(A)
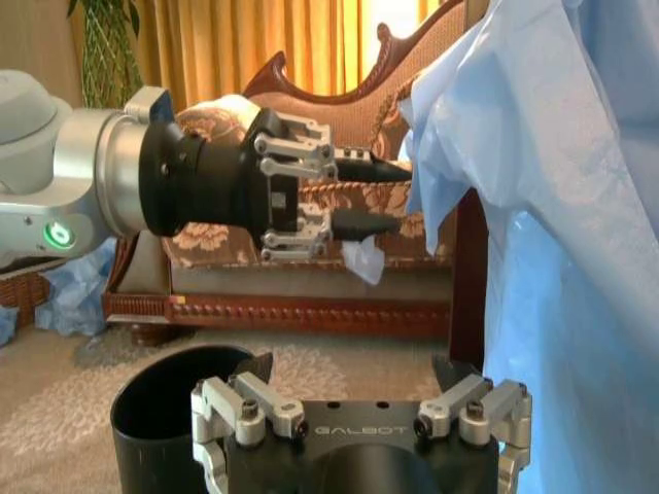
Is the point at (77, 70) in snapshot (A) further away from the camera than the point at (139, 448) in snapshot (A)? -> Yes.
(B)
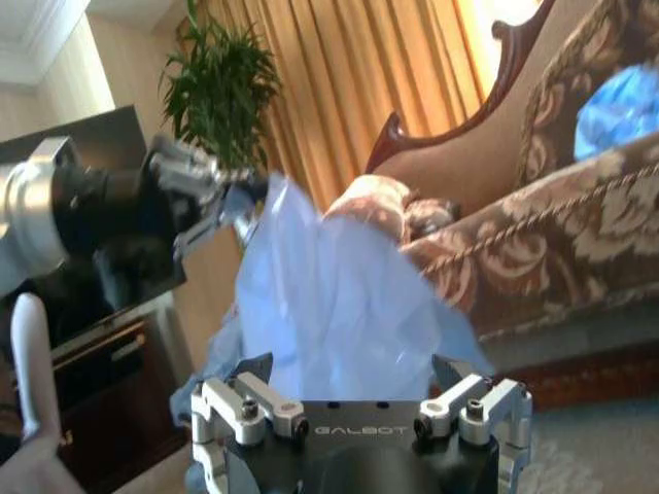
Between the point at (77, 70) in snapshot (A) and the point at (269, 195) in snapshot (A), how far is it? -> Approximately 10.1 ft.
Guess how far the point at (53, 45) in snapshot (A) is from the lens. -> Approximately 7.5 ft.
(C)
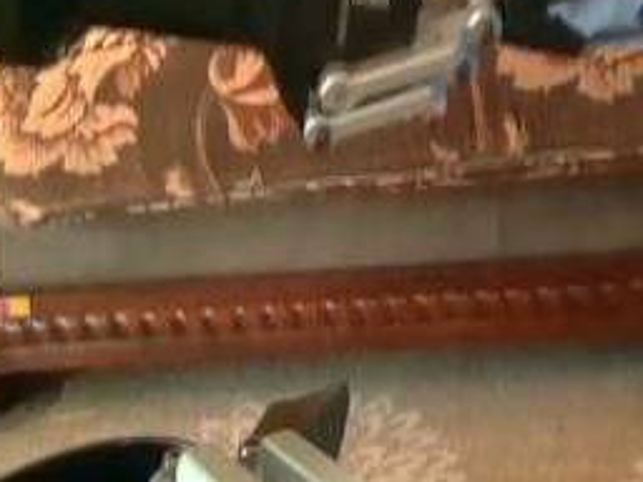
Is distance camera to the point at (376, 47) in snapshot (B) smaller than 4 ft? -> No.
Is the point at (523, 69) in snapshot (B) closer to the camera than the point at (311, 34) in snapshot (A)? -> Yes.
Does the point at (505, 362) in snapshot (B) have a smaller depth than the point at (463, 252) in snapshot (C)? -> Yes.
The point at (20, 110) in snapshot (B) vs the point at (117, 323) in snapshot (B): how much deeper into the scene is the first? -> Approximately 1.4 ft.
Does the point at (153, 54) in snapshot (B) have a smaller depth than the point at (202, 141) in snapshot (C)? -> No.
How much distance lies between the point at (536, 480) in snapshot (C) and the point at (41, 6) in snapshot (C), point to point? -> Approximately 2.8 ft.
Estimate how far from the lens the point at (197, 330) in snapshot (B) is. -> Approximately 8.2 ft.
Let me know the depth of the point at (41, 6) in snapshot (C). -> Approximately 0.7 ft.
